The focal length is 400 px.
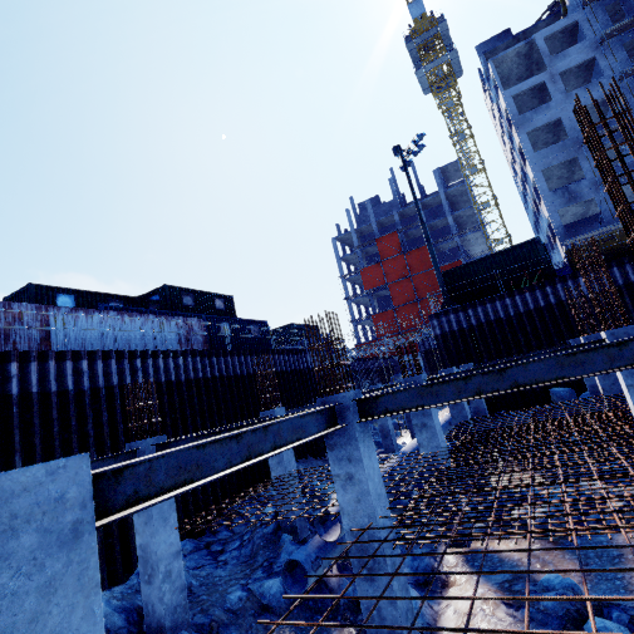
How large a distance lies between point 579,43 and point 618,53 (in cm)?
331

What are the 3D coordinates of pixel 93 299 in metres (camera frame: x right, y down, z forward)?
(-12.27, -1.02, 22.30)

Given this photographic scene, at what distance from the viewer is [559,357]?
555cm

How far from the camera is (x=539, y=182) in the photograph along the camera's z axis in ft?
115

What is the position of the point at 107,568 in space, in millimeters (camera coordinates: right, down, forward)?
(-6139, 7345, 12238)

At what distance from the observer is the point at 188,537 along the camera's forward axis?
14858mm

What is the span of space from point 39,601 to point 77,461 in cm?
77

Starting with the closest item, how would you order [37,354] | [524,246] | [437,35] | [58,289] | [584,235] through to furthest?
[37,354] < [58,289] < [524,246] < [584,235] < [437,35]

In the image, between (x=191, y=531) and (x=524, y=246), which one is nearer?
(x=191, y=531)

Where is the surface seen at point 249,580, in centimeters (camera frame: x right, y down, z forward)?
(-178, 697, 1101)

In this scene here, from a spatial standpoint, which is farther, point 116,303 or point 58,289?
point 116,303

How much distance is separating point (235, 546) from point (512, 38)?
51.5 meters

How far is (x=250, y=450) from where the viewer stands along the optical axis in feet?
15.5

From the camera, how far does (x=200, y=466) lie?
159 inches

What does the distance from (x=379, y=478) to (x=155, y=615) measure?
563 cm

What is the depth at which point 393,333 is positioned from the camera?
208 feet

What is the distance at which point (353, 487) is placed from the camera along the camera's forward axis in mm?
6575

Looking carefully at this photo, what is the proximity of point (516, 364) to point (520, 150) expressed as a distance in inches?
1628

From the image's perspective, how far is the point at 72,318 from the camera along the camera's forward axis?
15.8 m

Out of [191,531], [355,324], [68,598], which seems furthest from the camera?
[355,324]

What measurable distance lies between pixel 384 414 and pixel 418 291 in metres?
57.4

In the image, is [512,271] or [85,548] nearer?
[85,548]

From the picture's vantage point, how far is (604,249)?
20952mm
